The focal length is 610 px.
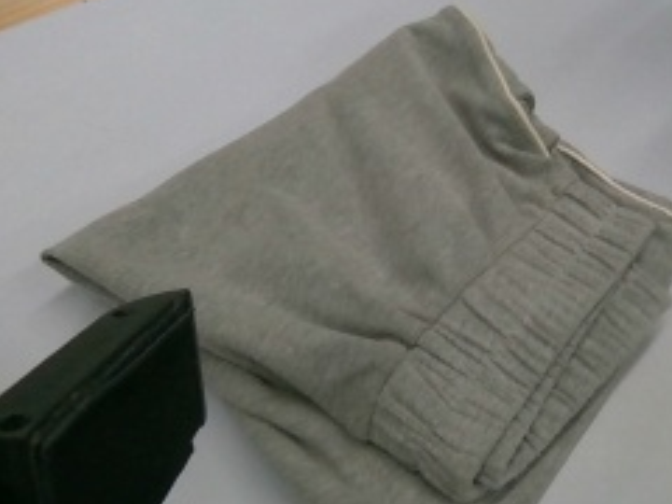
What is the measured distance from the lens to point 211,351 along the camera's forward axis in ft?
0.738

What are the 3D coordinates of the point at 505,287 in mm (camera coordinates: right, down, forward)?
(65, 14, 228)

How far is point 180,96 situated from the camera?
335 millimetres

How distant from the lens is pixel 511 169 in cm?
28.3

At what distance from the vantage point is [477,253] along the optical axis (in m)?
0.239

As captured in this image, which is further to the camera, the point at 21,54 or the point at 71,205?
the point at 21,54

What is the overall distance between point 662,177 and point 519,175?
97 mm

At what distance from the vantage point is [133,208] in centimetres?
26.6

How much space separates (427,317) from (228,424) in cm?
8.4

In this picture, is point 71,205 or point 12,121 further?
point 12,121

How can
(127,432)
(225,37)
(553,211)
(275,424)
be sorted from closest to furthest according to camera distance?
1. (127,432)
2. (275,424)
3. (553,211)
4. (225,37)

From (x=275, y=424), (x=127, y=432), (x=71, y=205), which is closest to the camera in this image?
(x=127, y=432)

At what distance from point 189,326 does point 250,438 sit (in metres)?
0.148

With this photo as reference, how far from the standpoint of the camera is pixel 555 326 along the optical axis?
21.6 centimetres

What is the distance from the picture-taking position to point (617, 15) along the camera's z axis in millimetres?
402

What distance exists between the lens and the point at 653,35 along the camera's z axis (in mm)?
390

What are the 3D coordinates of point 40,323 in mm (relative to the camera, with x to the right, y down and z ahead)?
(-116, 29, 254)

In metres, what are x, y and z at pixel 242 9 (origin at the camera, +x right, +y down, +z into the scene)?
(-0.055, -0.146, 0.383)

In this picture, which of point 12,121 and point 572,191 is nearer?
point 572,191

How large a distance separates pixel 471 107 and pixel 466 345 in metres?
0.129

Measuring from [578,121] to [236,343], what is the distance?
9.33 inches

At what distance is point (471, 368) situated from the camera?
0.691ft

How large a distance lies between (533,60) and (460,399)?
252mm
